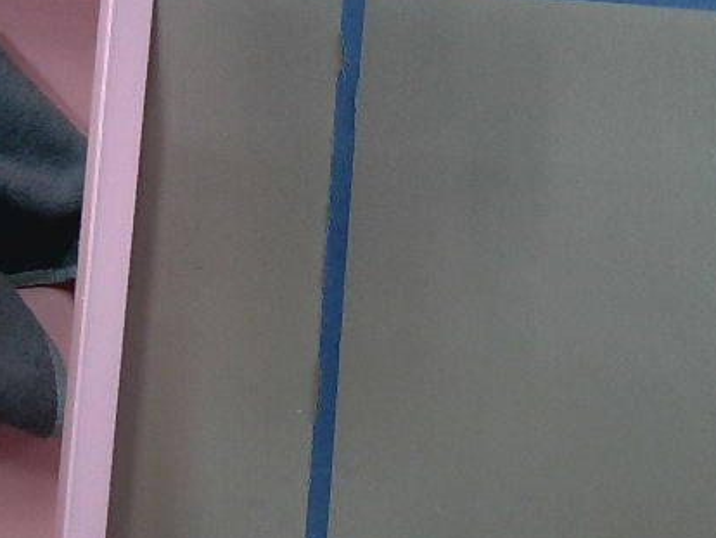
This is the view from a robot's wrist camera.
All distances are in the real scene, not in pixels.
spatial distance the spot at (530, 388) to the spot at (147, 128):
8 inches
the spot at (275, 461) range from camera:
14 inches
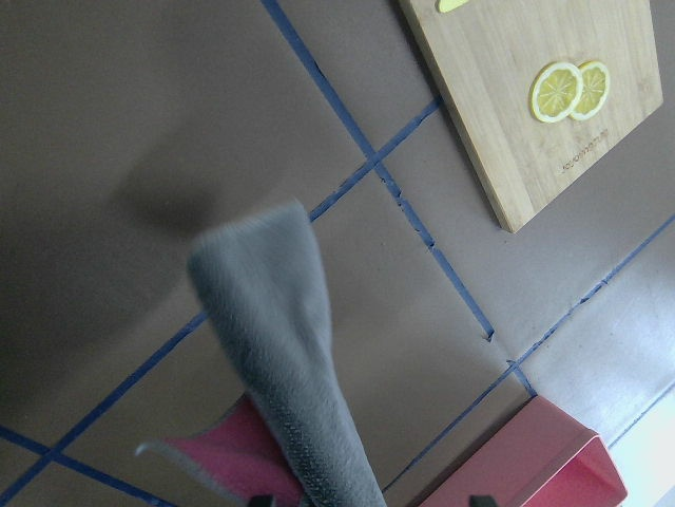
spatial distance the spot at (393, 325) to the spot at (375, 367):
2 inches
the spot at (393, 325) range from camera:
22 inches
